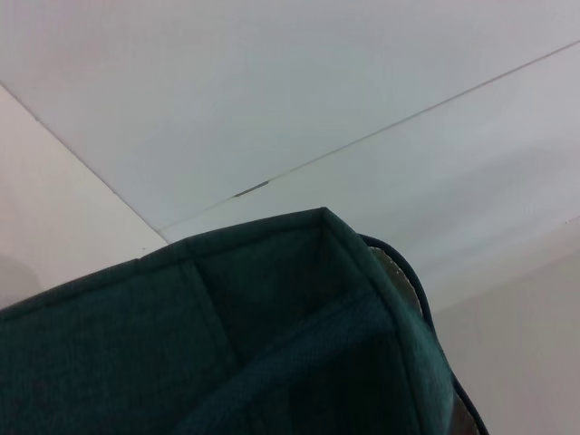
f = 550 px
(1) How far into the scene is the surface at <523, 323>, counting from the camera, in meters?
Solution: 1.564 m
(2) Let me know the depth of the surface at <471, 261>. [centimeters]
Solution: 124.6 cm
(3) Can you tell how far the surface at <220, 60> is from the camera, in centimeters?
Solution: 45.0 cm
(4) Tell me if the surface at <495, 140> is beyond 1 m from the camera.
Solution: nope
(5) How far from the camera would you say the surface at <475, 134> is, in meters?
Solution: 0.722 m
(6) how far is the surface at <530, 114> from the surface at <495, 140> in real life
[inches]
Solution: 2.1 in
